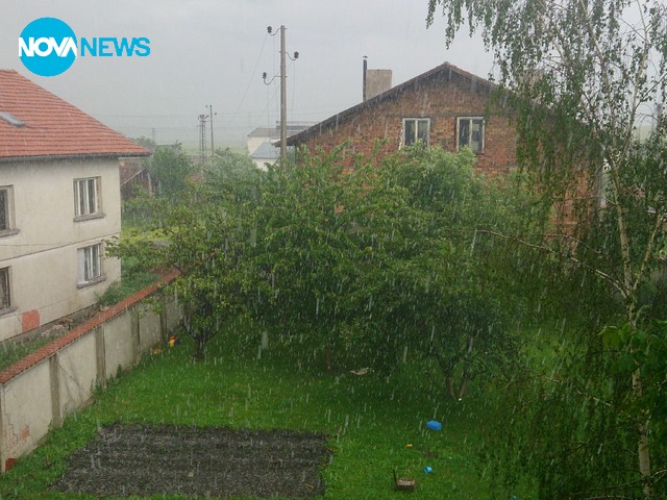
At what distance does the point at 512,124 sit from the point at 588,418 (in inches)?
131

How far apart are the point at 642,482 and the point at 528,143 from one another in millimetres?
3448

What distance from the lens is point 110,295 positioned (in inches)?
866

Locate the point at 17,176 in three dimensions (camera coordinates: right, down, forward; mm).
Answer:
(-8466, -1967, 18203)

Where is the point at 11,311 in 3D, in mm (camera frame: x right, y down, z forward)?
(-8576, 1654, 18141)

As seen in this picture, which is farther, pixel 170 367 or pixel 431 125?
pixel 431 125

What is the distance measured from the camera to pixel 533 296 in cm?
672

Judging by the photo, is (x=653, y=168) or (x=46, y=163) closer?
(x=653, y=168)

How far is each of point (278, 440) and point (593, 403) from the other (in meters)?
6.54

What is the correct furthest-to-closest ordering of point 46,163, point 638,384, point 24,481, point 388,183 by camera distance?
point 46,163 > point 388,183 > point 24,481 > point 638,384

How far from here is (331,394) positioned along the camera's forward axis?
44.8 feet

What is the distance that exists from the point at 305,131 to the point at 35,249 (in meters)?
10.1

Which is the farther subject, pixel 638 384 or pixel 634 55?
pixel 634 55

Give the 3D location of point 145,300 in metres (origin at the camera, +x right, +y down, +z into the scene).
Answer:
(-4.09, 1.10, 14.80)

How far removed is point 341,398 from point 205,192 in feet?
21.8

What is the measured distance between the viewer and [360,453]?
35.4 feet

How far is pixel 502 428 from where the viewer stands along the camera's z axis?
622 centimetres

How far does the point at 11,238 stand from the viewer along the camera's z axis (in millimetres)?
18188

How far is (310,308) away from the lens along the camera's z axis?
1362 cm

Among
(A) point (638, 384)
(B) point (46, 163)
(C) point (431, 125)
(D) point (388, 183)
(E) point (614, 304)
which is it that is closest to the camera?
(A) point (638, 384)

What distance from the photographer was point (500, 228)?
38.3 ft

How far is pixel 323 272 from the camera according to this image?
13.0 meters

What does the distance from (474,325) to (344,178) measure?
4711mm
